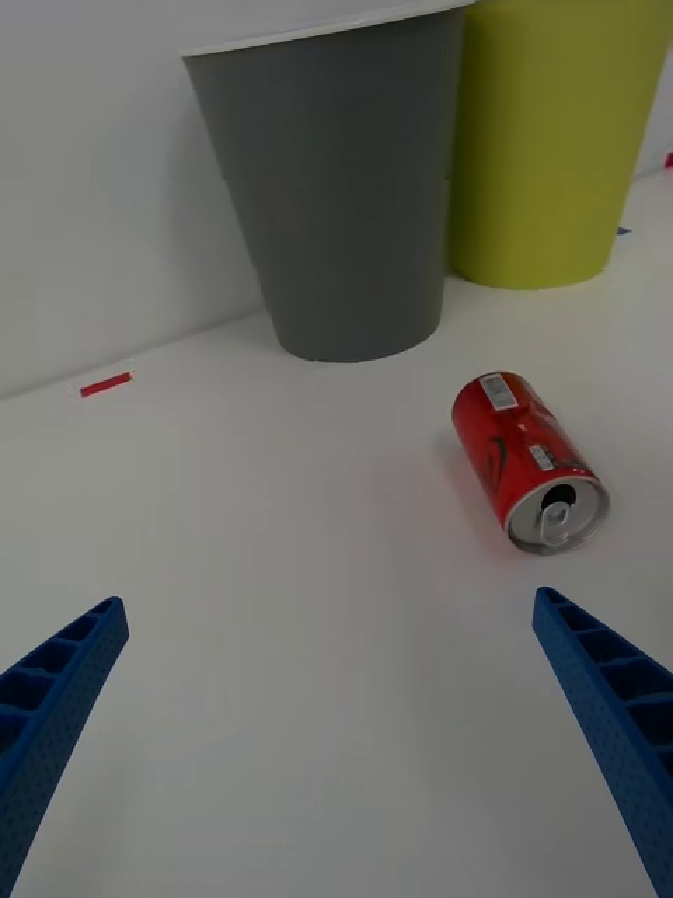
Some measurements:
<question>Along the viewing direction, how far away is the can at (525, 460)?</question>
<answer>27.3 cm</answer>
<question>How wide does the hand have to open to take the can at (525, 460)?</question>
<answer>5.0 cm</answer>
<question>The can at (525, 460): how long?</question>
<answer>11.2 cm</answer>
